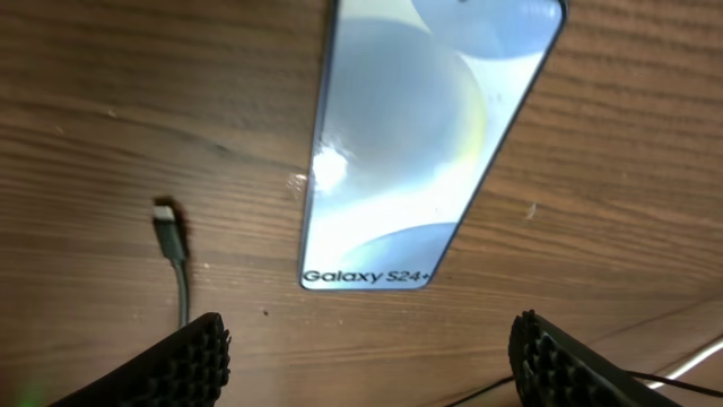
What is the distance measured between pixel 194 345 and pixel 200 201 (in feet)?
0.292

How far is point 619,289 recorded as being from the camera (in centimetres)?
27.0

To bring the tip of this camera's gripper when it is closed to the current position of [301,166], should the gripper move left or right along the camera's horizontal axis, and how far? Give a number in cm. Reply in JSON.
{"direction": "left", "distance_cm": 2.4}

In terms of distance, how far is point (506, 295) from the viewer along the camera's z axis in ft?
0.820

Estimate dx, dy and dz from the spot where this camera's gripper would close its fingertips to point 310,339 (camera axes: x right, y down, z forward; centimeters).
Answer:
(-3.5, 6.0, 15.8)

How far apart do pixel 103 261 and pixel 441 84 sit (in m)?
0.173

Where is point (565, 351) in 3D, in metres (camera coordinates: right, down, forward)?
(0.039, 0.029, 0.071)

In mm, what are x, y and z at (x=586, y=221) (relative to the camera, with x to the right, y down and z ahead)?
(126, 9, 205)

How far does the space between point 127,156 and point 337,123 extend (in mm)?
80

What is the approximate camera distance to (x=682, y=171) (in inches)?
7.40

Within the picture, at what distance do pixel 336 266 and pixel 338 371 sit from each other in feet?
0.457

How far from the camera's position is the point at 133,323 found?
21.2 centimetres

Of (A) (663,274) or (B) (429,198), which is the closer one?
(B) (429,198)

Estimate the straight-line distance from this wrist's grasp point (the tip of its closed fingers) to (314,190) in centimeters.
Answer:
8.0

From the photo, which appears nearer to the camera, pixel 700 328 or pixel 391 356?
pixel 391 356

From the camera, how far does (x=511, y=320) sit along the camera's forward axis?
27.8cm

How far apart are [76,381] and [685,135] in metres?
0.387

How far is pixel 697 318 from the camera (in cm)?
32.7

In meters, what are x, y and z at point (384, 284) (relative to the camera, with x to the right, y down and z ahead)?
(0.013, 0.047, 0.217)

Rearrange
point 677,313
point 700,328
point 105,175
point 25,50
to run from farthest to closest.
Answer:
point 700,328 > point 677,313 > point 105,175 > point 25,50

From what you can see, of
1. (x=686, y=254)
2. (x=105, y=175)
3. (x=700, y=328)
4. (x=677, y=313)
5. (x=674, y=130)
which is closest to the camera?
(x=105, y=175)

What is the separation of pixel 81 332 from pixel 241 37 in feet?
0.663

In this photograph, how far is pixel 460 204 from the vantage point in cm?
18.0

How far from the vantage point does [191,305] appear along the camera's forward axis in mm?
207

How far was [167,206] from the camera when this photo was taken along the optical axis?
0.156m

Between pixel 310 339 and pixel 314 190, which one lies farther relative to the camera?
pixel 310 339

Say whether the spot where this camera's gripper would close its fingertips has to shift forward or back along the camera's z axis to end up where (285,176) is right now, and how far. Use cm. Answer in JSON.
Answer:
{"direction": "forward", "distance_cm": 5.9}
